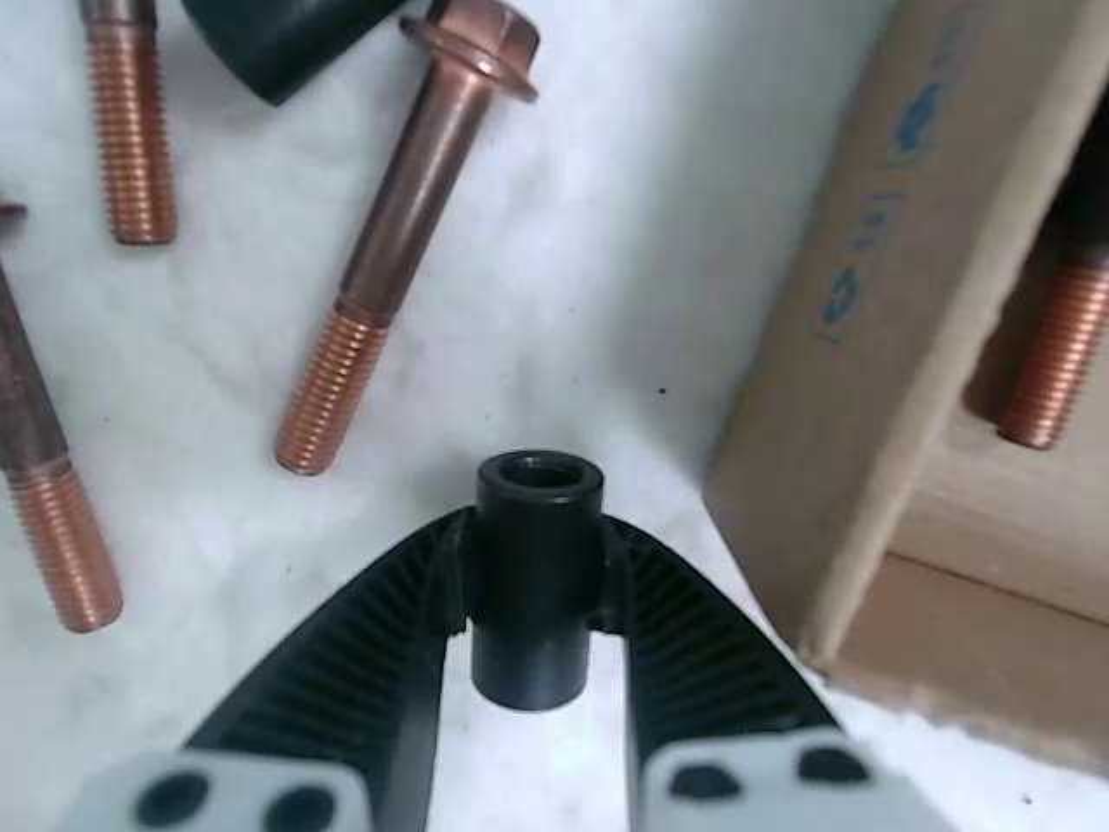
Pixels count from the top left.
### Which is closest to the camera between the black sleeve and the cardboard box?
the cardboard box

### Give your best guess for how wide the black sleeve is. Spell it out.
three centimetres

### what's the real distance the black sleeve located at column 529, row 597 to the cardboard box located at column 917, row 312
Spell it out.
seven centimetres

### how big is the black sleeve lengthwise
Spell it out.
four centimetres

